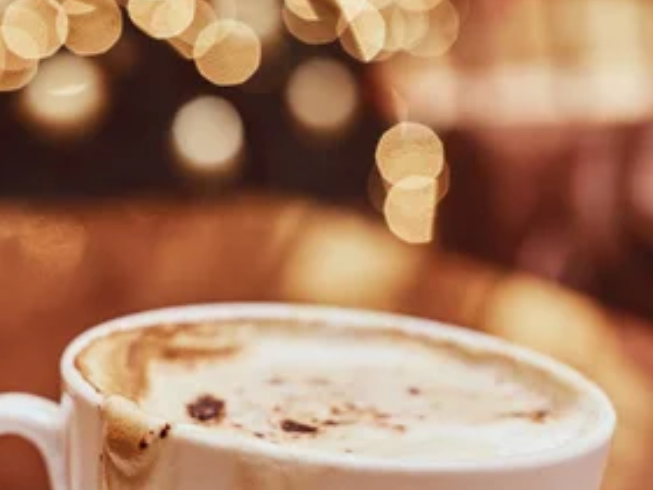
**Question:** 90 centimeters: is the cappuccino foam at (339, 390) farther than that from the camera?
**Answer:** No

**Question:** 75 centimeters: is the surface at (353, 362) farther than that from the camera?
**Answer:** No

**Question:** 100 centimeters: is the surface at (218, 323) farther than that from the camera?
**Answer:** No

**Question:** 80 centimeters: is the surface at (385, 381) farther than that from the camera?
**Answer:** No

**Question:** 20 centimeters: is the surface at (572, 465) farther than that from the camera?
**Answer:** Yes

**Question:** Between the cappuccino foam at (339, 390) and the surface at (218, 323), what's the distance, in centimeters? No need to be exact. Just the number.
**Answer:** 4

